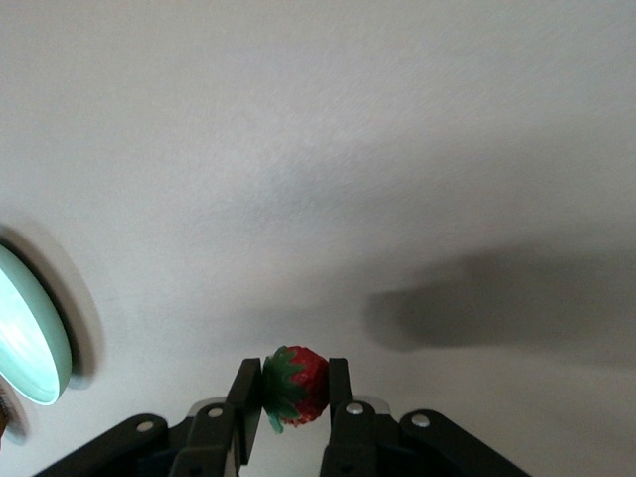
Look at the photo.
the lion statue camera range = Can't see any lion statue
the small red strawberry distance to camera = 14.5 centimeters
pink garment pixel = Not in this picture
